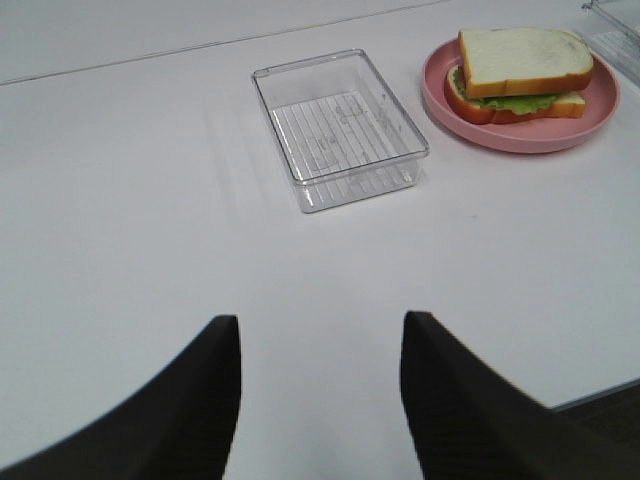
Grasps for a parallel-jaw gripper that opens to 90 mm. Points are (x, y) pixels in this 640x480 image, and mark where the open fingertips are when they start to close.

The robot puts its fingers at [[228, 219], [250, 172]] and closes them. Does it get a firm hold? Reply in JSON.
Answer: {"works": false, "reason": "misses"}

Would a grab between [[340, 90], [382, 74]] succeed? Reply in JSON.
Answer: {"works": false, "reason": "off_balance"}

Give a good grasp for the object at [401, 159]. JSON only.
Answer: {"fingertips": [[360, 116], [402, 98]]}

